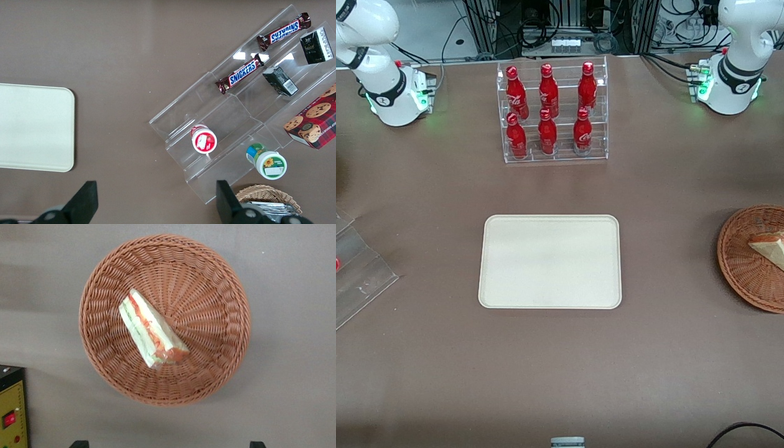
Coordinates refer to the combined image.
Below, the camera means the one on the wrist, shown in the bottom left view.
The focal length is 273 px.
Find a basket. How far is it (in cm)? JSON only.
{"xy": [210, 284], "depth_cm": 48.3}
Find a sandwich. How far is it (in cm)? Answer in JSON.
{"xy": [151, 331], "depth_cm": 41.8}
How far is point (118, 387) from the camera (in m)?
0.495
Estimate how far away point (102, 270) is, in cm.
44.2
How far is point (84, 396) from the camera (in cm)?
56.4
